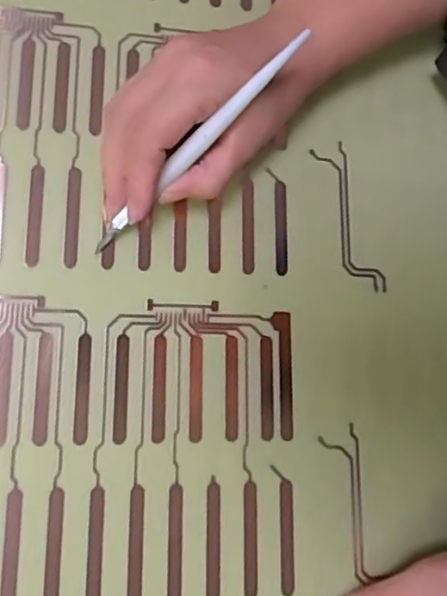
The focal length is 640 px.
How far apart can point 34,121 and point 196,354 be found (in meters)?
0.150

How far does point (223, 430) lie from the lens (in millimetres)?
342

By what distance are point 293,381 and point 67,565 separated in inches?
5.54

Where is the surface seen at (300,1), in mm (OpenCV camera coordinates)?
(42, -160, 329)

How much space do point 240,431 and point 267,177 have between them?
13.8 cm

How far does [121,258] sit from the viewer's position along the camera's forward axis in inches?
13.22

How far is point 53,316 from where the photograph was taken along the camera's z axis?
0.326 metres

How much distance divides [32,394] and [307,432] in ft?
0.472

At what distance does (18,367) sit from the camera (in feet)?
1.054

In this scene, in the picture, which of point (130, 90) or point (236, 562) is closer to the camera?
point (130, 90)

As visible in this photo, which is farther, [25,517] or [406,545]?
[406,545]

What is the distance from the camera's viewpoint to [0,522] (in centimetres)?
31.4

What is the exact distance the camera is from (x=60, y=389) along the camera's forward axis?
0.325m

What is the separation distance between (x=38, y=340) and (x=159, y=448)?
0.265 feet

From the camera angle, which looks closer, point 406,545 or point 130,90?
point 130,90

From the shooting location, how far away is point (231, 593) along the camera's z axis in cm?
33.8

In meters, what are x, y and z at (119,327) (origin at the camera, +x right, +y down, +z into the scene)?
(-0.053, 0.014, 0.333)

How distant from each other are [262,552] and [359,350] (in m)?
0.114

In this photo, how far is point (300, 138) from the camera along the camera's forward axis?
14.49 inches

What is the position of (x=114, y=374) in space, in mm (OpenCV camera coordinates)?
(-55, 37, 331)

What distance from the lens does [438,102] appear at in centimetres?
39.5
